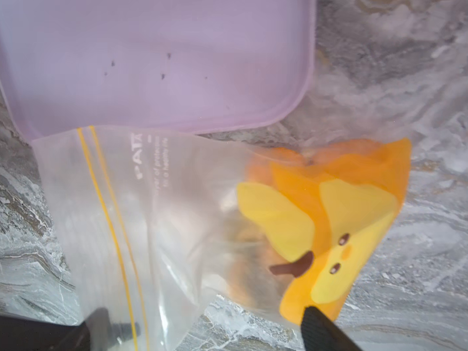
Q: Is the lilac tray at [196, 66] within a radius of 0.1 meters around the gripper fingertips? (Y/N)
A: N
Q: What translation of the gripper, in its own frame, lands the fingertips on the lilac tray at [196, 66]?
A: 0.006 meters to the left; 0.093 meters up; 0.129 meters forward
